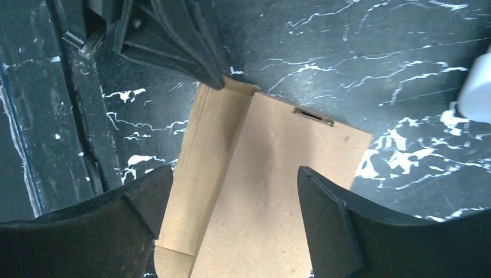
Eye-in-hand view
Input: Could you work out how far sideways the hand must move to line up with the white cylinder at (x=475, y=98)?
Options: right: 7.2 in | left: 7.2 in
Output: right: 7.2 in
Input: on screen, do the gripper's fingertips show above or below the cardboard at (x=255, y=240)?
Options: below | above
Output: above
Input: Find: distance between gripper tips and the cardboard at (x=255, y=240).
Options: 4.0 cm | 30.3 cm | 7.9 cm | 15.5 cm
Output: 7.9 cm
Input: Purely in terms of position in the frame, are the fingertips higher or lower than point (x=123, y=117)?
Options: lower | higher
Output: lower
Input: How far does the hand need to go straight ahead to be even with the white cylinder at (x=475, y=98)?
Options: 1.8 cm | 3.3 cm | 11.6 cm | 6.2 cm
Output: 6.2 cm
